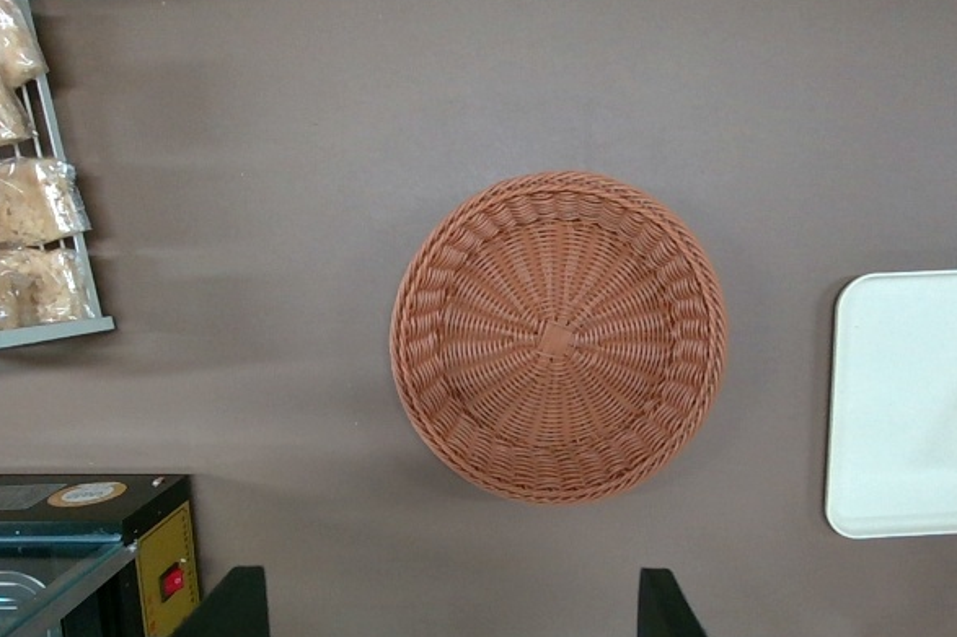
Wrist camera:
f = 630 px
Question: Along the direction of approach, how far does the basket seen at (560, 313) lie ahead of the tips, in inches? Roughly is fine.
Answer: 17 inches

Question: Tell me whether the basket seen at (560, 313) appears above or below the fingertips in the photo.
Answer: above

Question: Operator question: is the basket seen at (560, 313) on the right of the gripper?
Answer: yep

